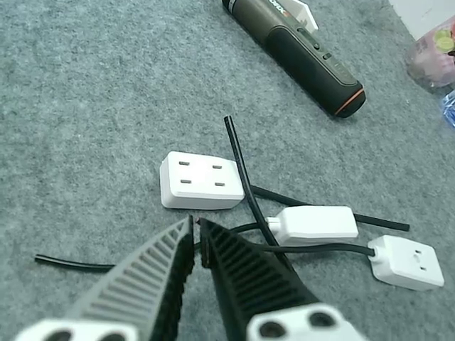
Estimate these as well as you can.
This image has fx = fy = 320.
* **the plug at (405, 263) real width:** 3.1 cm
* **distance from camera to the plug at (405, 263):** 21.0 cm
